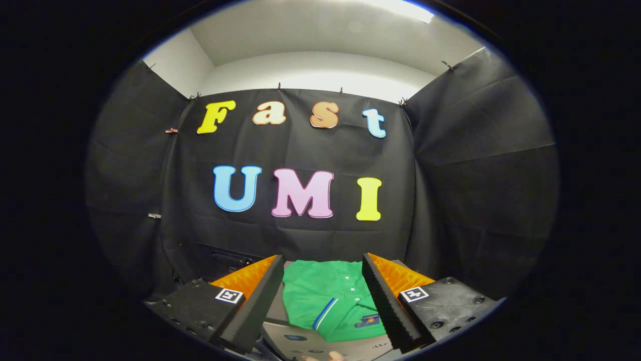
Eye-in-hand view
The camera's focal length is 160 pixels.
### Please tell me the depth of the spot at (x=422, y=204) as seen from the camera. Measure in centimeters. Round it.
89

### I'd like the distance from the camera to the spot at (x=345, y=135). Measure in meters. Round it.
1.01

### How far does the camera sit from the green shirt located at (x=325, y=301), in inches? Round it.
9

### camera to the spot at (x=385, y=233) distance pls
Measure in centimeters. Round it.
94

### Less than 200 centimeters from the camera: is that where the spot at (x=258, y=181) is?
yes

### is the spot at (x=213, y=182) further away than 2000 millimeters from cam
no

